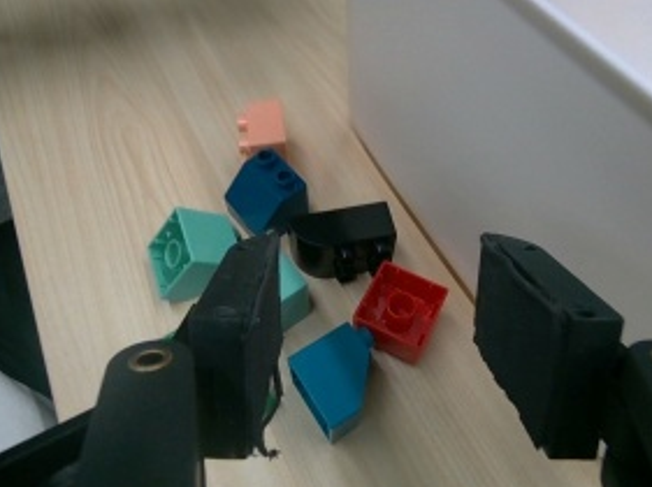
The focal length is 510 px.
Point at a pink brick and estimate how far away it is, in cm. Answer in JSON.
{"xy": [263, 126], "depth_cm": 26.0}
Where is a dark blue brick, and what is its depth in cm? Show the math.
Position in the image: (265, 191)
Opposite edges: (241, 222), (294, 169)
Size in pixels = sqrt((294 - 241)^2 + (222 - 169)^2) = 75 px
Actual size ≈ 3.8 cm
Distance from the camera = focal length * actual size / size in pixels = 510 * 3.8 / 75 = 25.8 cm
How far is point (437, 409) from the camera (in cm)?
21.4
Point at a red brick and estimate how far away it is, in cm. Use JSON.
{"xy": [404, 309], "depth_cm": 22.4}
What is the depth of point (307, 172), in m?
0.282
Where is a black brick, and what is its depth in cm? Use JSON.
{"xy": [344, 237], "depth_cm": 22.4}
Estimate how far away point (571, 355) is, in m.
0.070
